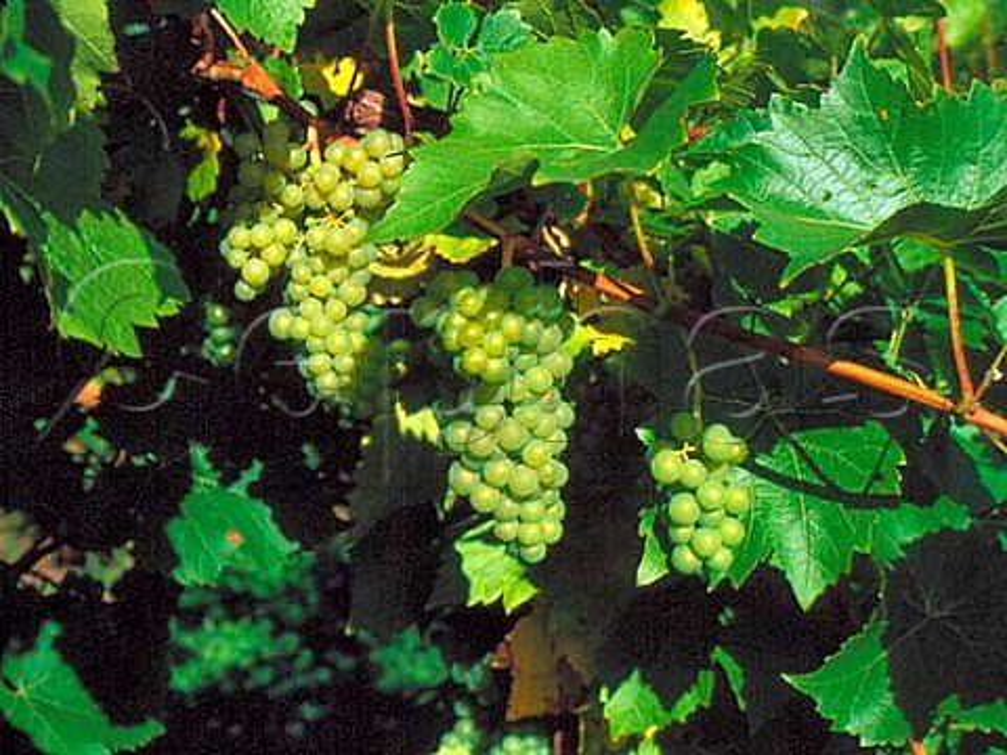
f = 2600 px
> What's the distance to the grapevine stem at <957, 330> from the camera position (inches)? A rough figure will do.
44 inches.
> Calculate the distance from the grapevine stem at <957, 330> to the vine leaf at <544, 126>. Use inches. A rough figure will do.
8 inches.
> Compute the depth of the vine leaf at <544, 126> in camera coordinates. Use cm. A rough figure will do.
111 centimeters.
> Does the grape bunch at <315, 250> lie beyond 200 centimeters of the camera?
No.
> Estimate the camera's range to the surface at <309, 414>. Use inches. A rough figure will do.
60 inches.
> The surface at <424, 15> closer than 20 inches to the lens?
No.
